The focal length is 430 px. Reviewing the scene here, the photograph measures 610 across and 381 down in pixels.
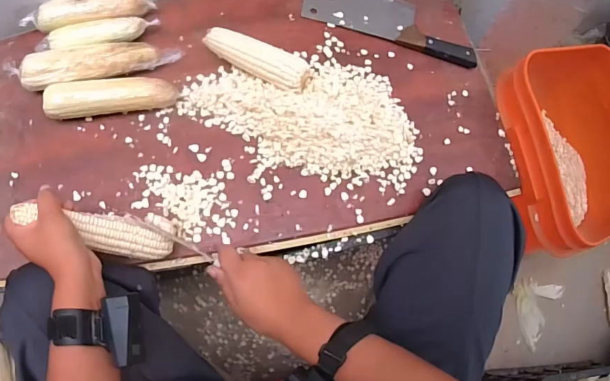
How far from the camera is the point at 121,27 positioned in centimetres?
53.4

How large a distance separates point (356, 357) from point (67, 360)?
273 mm

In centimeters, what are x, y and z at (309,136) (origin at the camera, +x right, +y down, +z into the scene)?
(0.6, -6.9, 55.3)

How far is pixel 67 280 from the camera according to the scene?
0.355 m

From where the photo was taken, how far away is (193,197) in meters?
0.531

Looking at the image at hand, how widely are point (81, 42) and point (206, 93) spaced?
196 mm

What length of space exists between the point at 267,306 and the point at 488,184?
0.973 feet

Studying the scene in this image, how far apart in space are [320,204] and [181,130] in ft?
0.681

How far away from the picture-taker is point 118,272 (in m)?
0.473

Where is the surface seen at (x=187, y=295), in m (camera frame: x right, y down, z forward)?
(-0.213, 0.198, 0.767)

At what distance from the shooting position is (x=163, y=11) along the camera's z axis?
593mm

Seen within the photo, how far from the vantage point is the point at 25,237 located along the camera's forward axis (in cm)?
36.5

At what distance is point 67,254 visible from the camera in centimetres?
36.4

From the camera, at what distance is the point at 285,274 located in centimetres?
45.9

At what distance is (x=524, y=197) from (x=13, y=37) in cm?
85.0

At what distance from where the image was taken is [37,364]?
35.3 centimetres

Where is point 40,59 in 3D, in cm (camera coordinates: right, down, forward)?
(-35.0, -18.4, 48.4)
